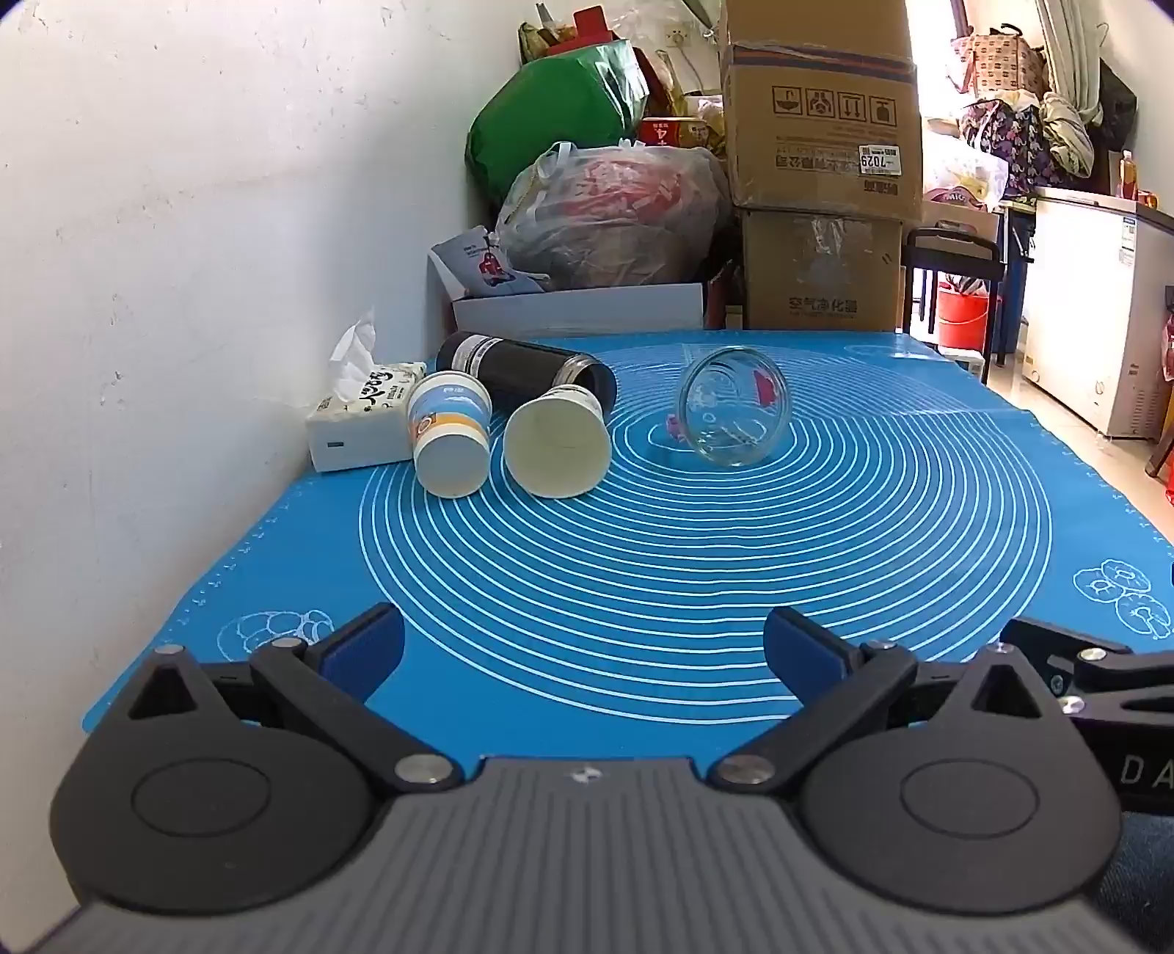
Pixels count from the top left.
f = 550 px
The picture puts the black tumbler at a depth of 46 centimeters.
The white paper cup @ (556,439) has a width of 7 centimeters.
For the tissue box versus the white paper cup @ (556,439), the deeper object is the tissue box.
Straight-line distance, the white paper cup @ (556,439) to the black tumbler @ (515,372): 14 centimeters.
